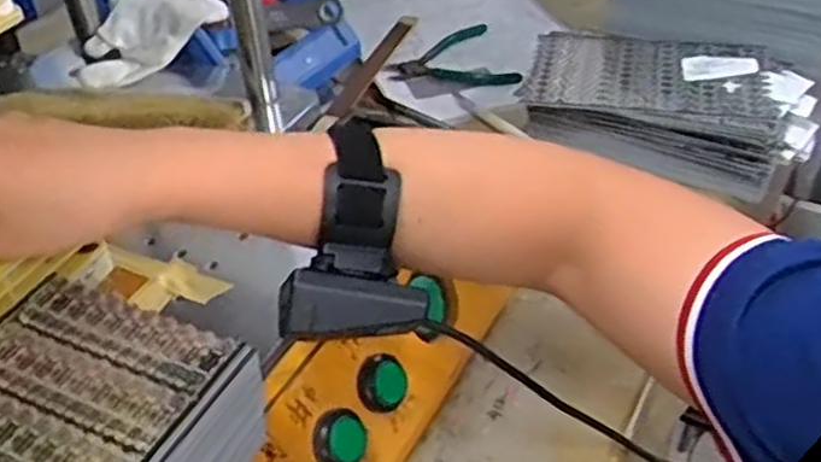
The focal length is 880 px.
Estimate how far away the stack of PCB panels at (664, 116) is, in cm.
72.4
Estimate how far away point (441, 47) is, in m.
0.86
